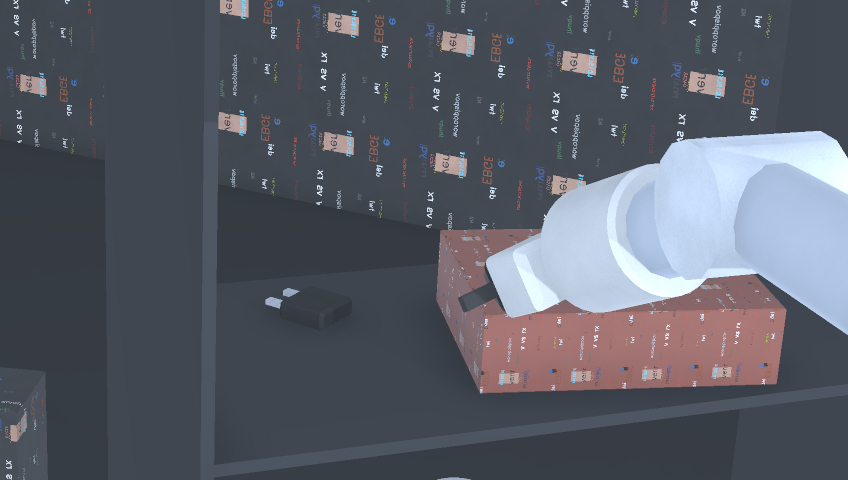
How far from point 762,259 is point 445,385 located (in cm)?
48.3

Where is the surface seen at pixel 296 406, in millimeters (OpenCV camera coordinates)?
(-84, 110, 1198)

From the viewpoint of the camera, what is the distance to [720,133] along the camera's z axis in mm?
3842

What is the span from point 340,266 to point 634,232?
10.075 feet

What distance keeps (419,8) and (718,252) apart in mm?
3273

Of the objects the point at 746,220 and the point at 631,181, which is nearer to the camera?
the point at 746,220

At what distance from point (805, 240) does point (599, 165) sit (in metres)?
3.25

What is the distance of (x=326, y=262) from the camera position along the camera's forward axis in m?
3.97

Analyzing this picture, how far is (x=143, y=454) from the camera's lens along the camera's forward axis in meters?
1.27

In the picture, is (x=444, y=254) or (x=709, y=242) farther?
(x=444, y=254)

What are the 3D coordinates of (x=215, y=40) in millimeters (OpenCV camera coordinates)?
(-117, -112, 1020)

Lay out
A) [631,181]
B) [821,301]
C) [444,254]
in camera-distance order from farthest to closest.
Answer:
1. [444,254]
2. [631,181]
3. [821,301]

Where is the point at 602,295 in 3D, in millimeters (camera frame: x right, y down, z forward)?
(91, 28, 928)

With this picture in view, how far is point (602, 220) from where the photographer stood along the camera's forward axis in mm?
901

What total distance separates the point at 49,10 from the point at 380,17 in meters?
0.90

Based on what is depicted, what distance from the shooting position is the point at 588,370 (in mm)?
1238

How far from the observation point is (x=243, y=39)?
13.953ft

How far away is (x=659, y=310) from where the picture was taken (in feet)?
4.05

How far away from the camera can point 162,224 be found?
1.16 metres

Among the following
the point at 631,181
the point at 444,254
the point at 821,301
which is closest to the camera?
the point at 821,301

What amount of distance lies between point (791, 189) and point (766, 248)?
0.03m

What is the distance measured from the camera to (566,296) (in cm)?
95.1
